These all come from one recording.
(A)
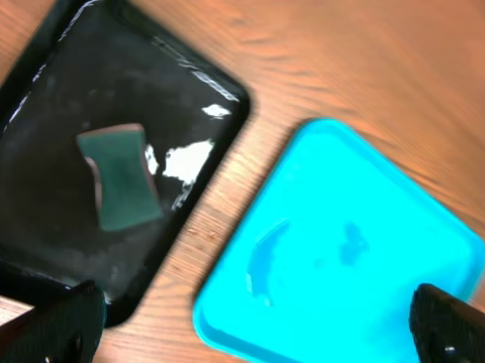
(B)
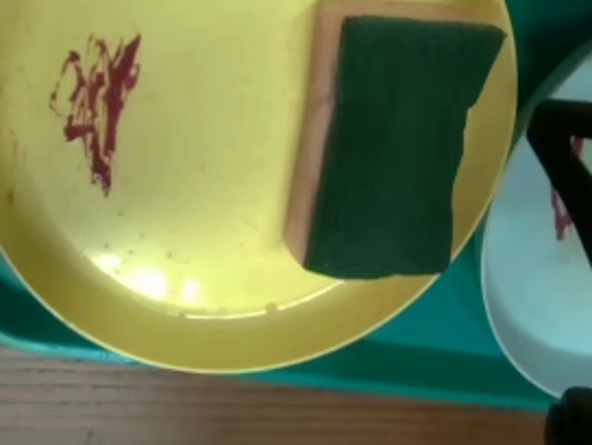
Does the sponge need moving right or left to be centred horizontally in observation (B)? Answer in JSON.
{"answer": "left"}

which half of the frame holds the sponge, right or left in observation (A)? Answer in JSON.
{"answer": "left"}

